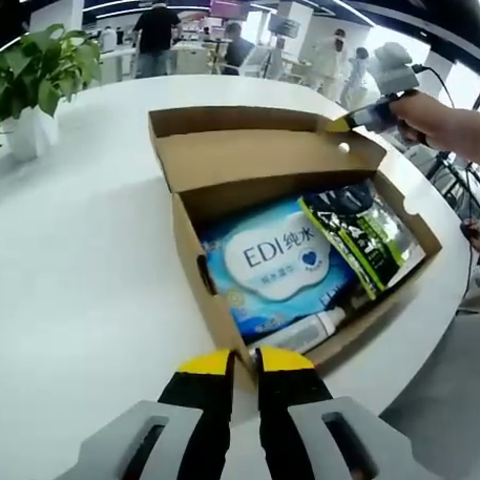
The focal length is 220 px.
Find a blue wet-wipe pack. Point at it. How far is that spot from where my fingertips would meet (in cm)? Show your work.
Where the fingertips would meet: at (241, 335), depth: about 12.4 cm
Blue wet-wipe pack: at (277, 272), depth: about 20.3 cm
Forward = object depth - fingertip depth = 20.3 - 12.4 = 7.9 cm
Right of the fingertips: about 3.2 cm
Down from the fingertips: about -3.0 cm
Straight-line distance = sqrt(forward^2 + right^2 + down^2) = sqrt(7.9^2 + 3.2^2 + (-3.0)^2) = 9.0 cm
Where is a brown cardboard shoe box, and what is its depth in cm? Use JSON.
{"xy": [231, 160], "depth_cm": 20.1}
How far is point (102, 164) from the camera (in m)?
0.30
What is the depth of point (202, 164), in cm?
19.0
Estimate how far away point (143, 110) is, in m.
0.44
